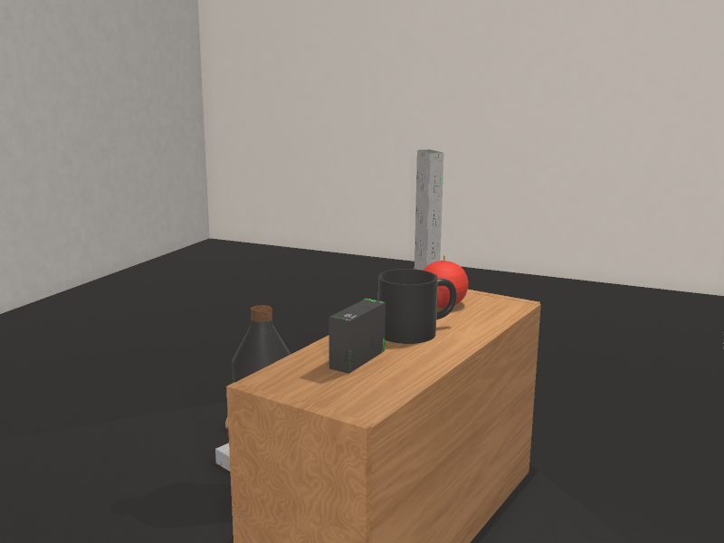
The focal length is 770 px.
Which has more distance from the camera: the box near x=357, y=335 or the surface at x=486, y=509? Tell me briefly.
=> The surface at x=486, y=509 is farther.
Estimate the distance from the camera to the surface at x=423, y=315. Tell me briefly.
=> Its depth is about 39.7 inches.
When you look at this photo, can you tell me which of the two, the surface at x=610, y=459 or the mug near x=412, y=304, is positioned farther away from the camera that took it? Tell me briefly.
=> I'd go with the surface at x=610, y=459.
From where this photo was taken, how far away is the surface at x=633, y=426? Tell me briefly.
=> It's 109.4 inches away.
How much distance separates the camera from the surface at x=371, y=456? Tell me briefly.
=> 31.3 inches, roughly.
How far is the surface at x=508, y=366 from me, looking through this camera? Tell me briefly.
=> Approximately 43.3 inches.
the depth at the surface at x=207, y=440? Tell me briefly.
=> It's roughly 53.5 inches from the lens.
